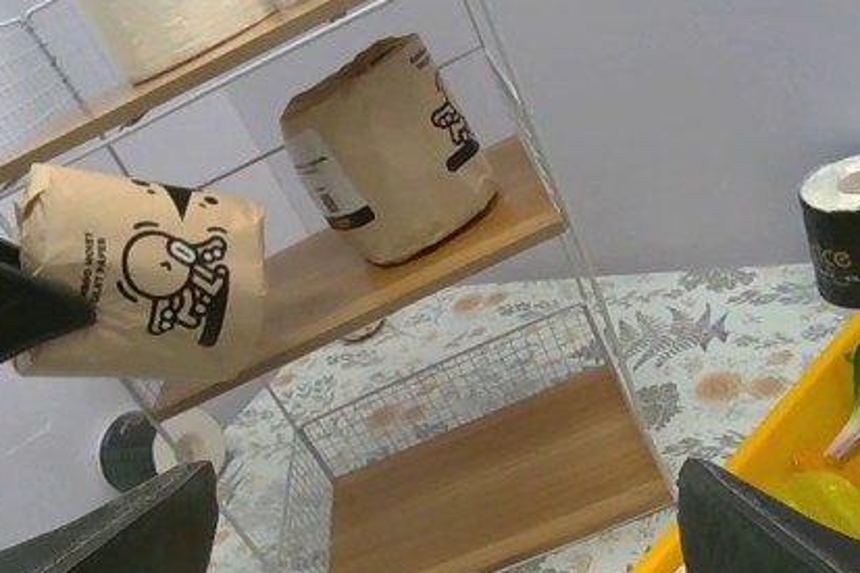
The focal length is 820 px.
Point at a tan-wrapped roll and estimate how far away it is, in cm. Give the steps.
Position in the image: (163, 259)
Edges: (137, 375), (143, 182)
Span in the image = sqrt((143 - 137)^2 + (375 - 182)^2) = 193 px
Actual span: about 9.8 cm
Depth = focal length * actual span / span in the image = 820 * 9.8 / 193 = 41.6 cm
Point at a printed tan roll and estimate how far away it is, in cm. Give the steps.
Position in the image: (390, 161)
Edges: (339, 71), (436, 241)
Span in the image = sqrt((436 - 339)^2 + (241 - 71)^2) = 196 px
Actual span: about 11.6 cm
Depth = focal length * actual span / span in the image = 820 * 11.6 / 196 = 48.5 cm
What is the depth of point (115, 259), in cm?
38.7
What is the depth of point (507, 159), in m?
0.598
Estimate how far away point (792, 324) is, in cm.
72.0
